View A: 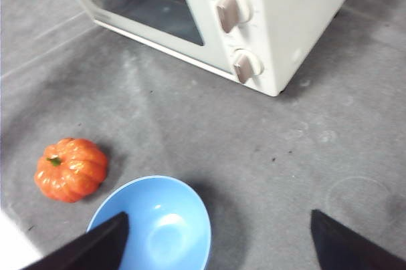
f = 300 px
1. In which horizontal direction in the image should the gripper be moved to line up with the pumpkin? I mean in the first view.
Left
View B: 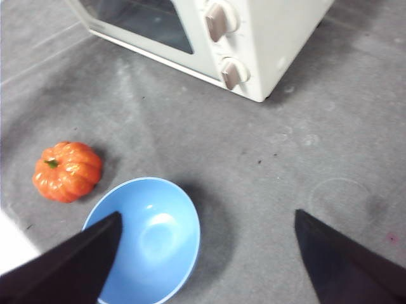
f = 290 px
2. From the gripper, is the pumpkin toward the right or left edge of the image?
Left
